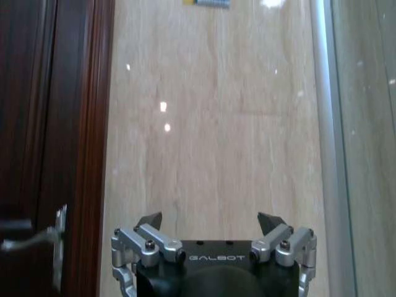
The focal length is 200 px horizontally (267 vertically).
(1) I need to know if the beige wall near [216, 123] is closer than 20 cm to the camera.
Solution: no
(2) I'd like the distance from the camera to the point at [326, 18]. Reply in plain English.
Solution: Close to 50.7 cm.
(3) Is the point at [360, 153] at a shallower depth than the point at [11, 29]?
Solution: yes
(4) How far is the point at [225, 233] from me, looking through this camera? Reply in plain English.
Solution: About 44.0 cm.
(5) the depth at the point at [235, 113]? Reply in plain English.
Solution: It's about 48.0 cm away.
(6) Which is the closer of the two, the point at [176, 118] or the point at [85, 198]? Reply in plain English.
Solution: The point at [85, 198] is closer to the camera.
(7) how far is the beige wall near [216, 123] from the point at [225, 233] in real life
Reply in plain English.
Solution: I get 18.7 cm.
